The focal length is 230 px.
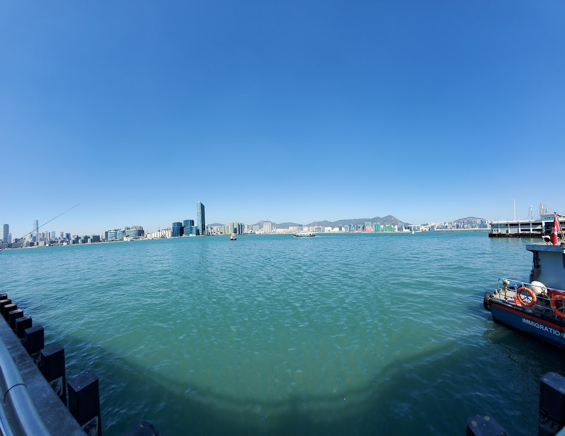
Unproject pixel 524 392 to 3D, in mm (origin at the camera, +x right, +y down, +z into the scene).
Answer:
(7050, 5104, 6852)

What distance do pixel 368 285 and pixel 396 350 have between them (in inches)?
403

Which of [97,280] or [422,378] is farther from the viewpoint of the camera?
[97,280]

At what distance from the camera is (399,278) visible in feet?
71.2

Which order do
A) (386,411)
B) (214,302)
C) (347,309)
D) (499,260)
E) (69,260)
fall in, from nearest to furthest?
(386,411) < (347,309) < (214,302) < (499,260) < (69,260)

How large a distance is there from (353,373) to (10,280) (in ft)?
148

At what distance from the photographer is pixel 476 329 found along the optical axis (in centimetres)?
1084

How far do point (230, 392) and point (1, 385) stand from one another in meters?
5.09

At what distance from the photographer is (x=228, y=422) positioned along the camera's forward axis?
6.06m

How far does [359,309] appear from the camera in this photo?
1360 cm

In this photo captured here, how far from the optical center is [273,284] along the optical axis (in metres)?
20.4

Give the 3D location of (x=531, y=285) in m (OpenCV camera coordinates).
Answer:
(10.97, 2.98, 10.35)

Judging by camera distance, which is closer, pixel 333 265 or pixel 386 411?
pixel 386 411

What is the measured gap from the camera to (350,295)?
53.9 ft

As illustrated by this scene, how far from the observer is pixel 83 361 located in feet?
30.3

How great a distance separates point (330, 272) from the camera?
83.5 feet

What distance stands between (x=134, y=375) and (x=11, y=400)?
614 cm

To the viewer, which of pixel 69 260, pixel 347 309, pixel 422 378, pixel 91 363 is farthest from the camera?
pixel 69 260

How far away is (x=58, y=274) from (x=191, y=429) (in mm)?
41238

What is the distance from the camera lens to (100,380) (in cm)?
791

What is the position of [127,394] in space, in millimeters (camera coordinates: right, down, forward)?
(-4736, 5412, 7195)

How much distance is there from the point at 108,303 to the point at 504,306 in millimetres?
23624

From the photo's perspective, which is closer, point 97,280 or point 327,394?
point 327,394
